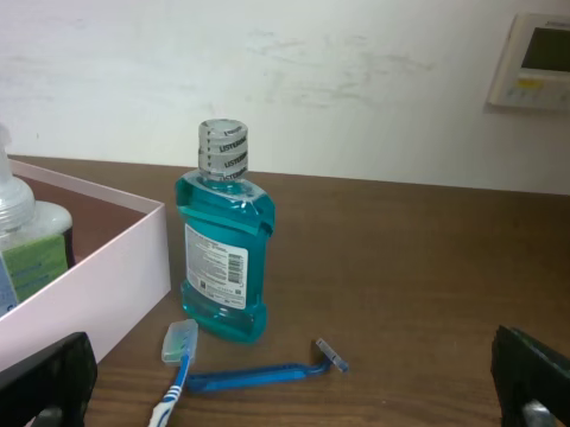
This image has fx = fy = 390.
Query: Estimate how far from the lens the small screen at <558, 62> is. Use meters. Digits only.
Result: 0.553
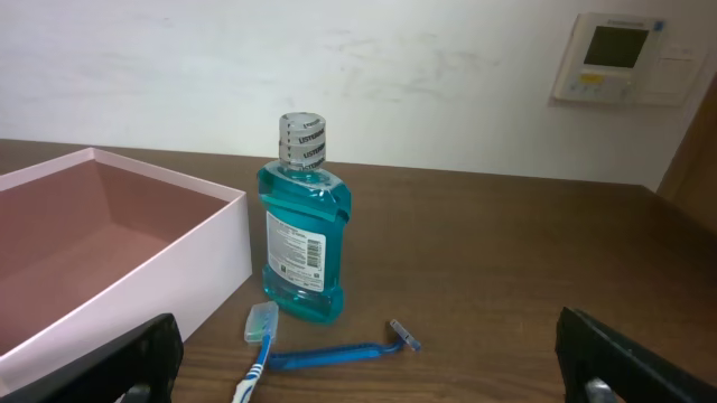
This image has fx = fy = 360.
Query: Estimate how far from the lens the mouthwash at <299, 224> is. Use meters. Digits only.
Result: 0.265
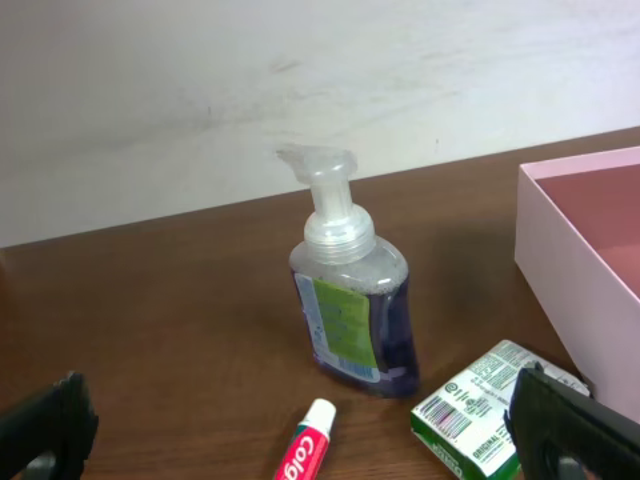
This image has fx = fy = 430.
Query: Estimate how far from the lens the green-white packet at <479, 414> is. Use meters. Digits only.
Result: 0.225
